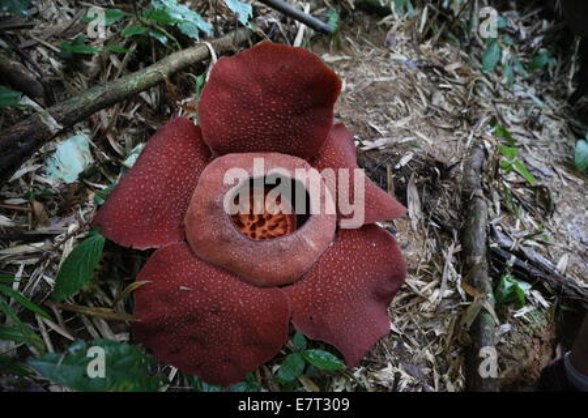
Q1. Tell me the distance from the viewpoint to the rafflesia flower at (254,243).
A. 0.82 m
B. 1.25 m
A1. B.

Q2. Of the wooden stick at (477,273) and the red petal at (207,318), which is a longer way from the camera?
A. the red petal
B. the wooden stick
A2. B.

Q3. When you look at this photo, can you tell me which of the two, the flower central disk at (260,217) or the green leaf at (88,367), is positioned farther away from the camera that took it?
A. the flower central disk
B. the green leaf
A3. A.

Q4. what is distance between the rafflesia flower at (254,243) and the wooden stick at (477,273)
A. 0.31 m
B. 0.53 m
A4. B.

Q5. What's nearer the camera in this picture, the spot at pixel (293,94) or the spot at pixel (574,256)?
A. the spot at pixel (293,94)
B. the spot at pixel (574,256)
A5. A.

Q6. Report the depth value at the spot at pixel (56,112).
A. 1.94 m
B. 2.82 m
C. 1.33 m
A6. C.

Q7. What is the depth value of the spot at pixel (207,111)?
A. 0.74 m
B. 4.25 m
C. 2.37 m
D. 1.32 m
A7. D.

